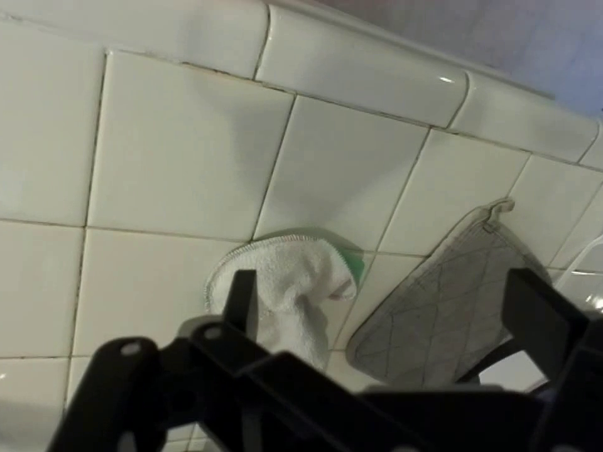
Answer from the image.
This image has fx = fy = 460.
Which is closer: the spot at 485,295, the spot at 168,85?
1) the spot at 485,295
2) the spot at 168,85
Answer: 2
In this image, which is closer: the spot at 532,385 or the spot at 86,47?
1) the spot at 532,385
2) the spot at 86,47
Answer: 2
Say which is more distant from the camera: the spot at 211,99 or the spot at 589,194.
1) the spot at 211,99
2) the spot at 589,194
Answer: 2
